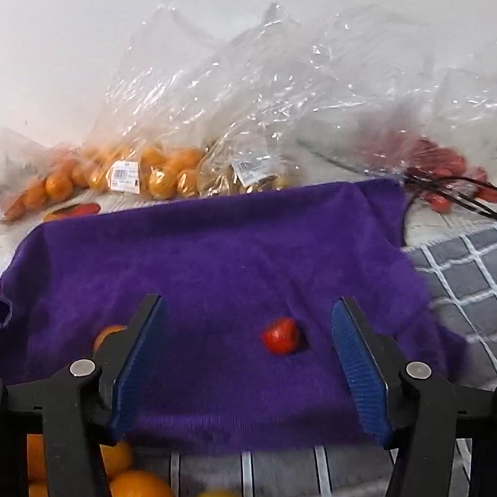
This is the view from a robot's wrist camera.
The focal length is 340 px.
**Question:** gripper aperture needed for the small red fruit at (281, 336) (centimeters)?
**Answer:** I'd say 2.4 cm.

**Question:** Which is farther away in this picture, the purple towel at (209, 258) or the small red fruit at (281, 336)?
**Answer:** The purple towel sits farther back.

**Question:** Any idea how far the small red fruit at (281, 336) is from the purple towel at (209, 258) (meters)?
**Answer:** Just about 0.115 m.

